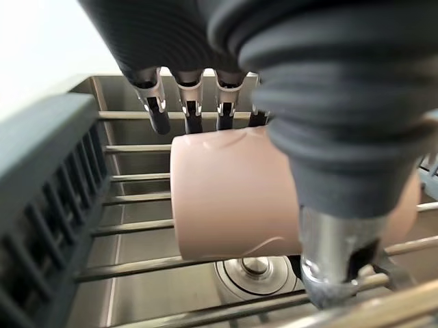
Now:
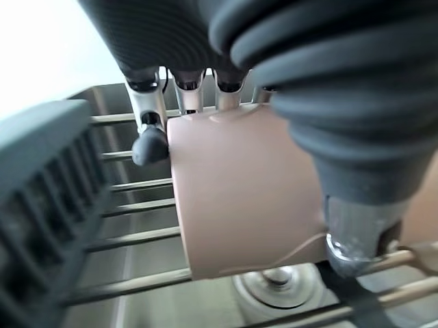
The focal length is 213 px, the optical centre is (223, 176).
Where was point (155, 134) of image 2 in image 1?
moved
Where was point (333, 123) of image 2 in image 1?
on the gripper
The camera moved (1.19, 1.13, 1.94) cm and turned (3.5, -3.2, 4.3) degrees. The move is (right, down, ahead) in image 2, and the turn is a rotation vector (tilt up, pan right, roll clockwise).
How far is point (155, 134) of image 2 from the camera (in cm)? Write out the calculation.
Same point in image 1: it moved, so can't triangulate
Estimated depth ≈ 10.8 cm
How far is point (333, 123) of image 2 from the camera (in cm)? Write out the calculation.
Same point in image 1: it moves with the camera, so can't triangulate
Estimated depth ≈ 4.8 cm
